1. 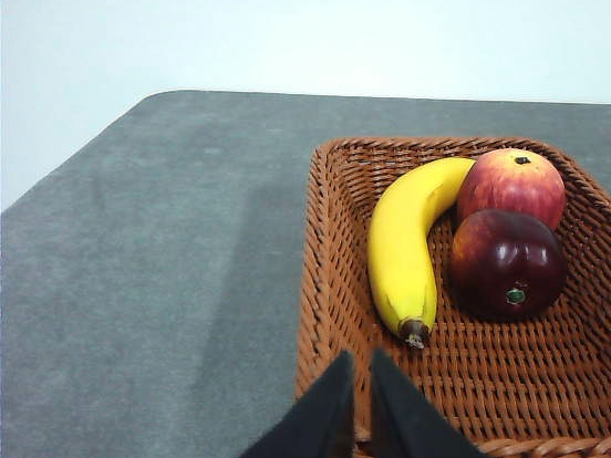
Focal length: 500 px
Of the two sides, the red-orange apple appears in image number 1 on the right.
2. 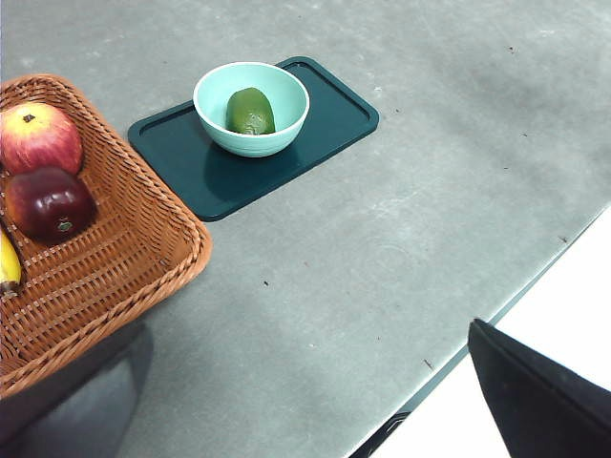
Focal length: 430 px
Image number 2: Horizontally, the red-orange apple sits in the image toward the left.
